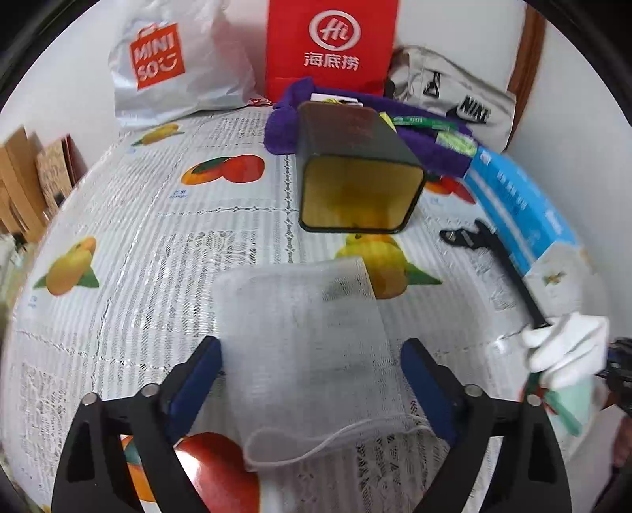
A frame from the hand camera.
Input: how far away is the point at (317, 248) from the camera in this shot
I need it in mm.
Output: 161 millimetres.
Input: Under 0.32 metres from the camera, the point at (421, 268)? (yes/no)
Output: yes
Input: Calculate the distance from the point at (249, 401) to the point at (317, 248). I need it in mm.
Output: Somewhere around 103 millimetres.
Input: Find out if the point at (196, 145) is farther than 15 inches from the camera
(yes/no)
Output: no
